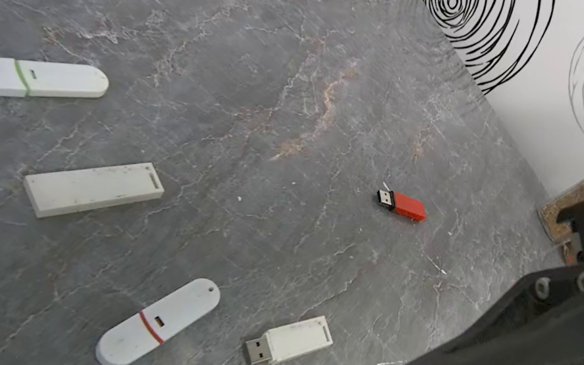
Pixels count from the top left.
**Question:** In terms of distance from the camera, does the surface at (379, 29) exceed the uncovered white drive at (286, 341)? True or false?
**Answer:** True

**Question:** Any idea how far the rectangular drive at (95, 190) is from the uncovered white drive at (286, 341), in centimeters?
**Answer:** 12.1 centimeters

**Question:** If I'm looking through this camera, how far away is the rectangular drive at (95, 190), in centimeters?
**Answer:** 25.7 centimeters

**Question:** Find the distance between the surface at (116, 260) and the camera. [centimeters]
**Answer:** 25.1 centimeters

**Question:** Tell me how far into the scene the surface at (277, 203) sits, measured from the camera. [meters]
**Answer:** 0.320 meters

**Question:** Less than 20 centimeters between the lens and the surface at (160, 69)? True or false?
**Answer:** False

